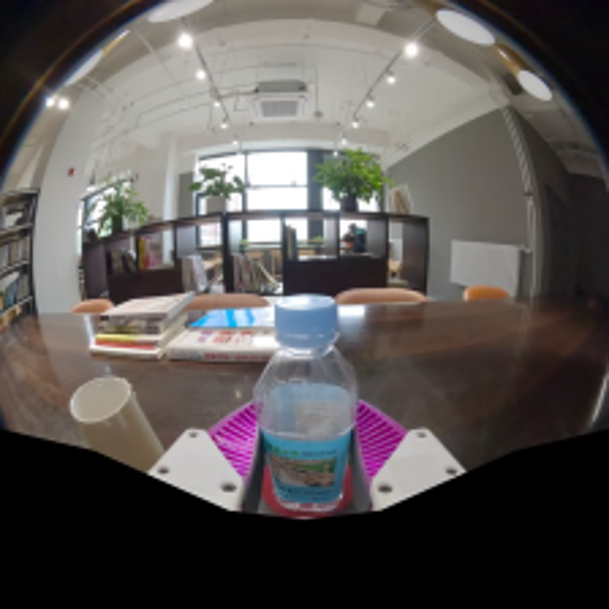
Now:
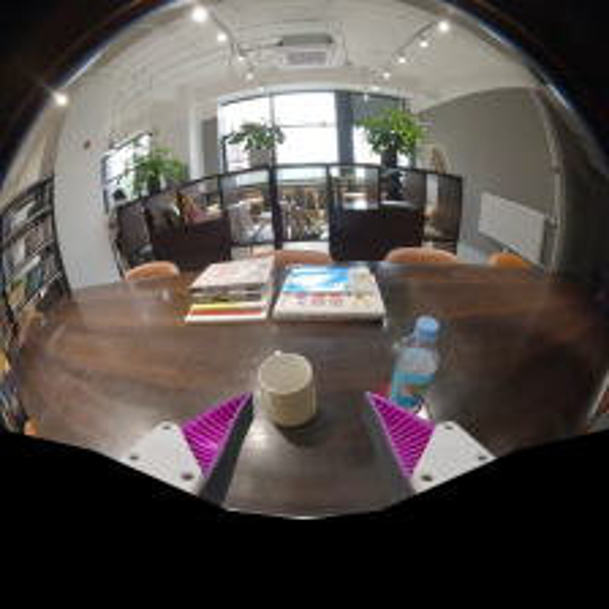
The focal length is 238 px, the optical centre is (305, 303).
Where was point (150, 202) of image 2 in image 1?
[112, 244]
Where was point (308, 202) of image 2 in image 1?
[275, 266]
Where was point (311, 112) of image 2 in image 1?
[282, 173]
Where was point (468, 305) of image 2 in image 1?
[439, 339]
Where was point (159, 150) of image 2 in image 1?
[126, 191]
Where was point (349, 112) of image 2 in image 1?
[320, 173]
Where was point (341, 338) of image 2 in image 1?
[239, 384]
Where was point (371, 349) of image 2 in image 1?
hidden
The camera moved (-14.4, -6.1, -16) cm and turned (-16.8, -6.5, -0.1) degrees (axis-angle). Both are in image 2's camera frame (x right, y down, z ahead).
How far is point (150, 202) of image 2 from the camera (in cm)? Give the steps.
In image 1: (112, 244)
Lens distortion: too large to triangulate
Depth ≈ 158.4 cm
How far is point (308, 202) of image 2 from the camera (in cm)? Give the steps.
In image 1: (275, 266)
Lens distortion: too large to triangulate
Depth ≈ 506.0 cm
